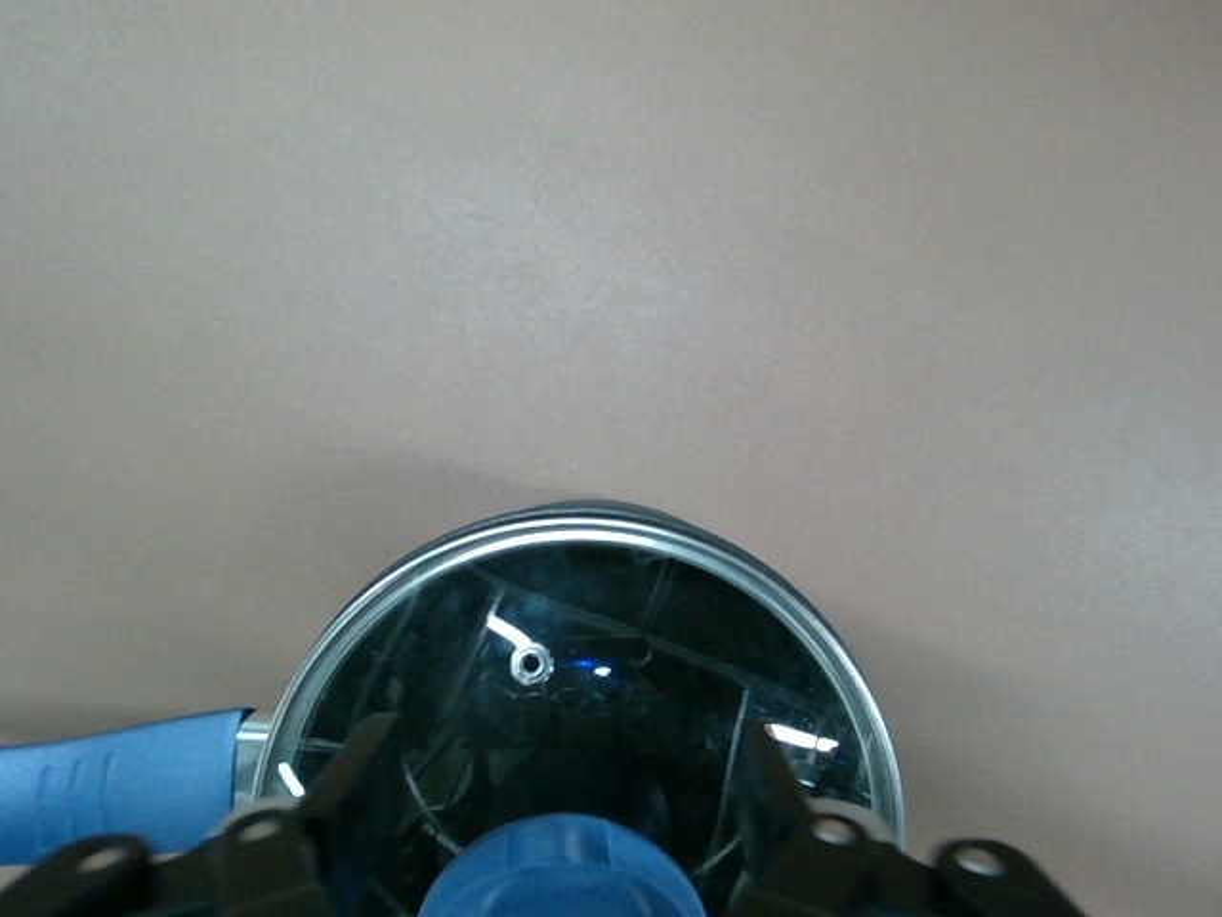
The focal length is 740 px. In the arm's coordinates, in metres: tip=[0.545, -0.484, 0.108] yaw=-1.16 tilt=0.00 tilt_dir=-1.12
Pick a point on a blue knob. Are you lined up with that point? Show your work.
Blue knob: at (564, 870)
Spot straight below the gripper: (577, 692)
Gap right in the picture: about 0.000 m
Gap up in the picture: about -0.014 m
Picture right, in the arm's axes = (cos(yaw), sin(yaw)) = (cos(-1.16), sin(-1.16)) = (0.399, -0.917)
Picture up, in the arm's axes = (-sin(yaw), cos(yaw)) = (0.917, 0.399)
Move = gap right * picture right + gap up * picture up = 0.000 * (0.399, -0.917) + (-0.014) * (0.917, 0.399) = (-0.013, -0.006) m
Goal = tip + move = (0.545, -0.484) + (-0.013, -0.006) = (0.532, -0.490) m
Distance to move = sqrt((-0.013)^2 + (-0.006)^2) = 0.014 m
Lined up (within 0.02 m)? 0.014 < 0.02, so yes
